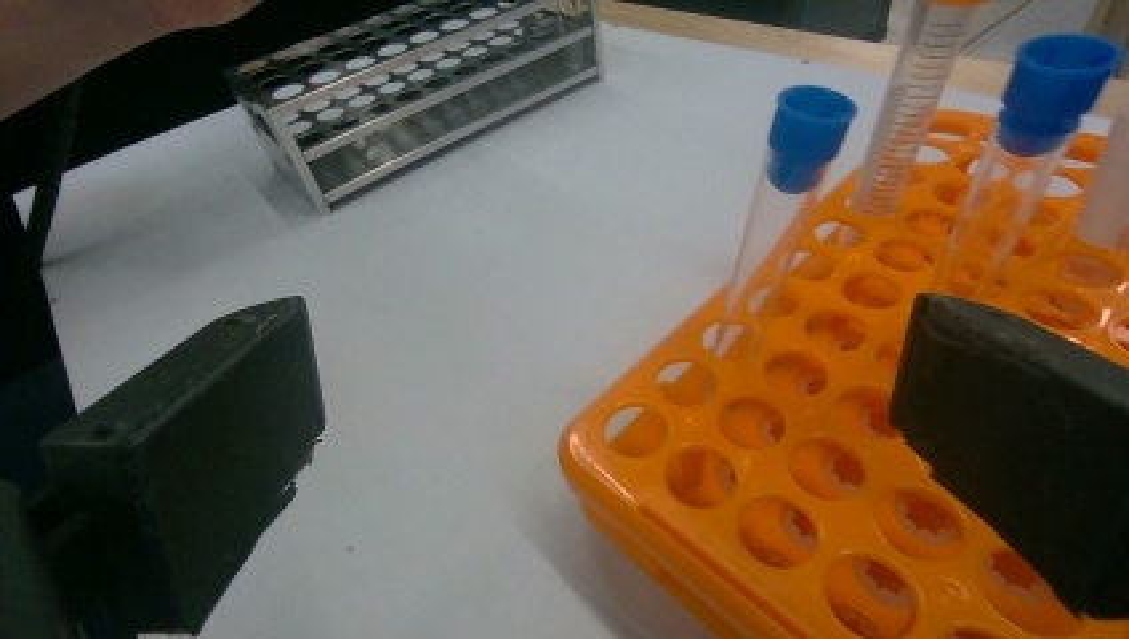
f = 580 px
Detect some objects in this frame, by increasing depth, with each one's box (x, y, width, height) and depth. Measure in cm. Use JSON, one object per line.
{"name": "clear graduated centrifuge tube", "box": [935, 35, 186, 263], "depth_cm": 10.9}
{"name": "clear graduated centrifuge tube", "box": [714, 85, 143, 272], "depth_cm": 11.9}
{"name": "clear graduated centrifuge tube", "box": [849, 0, 134, 216], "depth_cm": 17.5}
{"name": "metal test tube rack", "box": [226, 0, 376, 213], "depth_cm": 36.8}

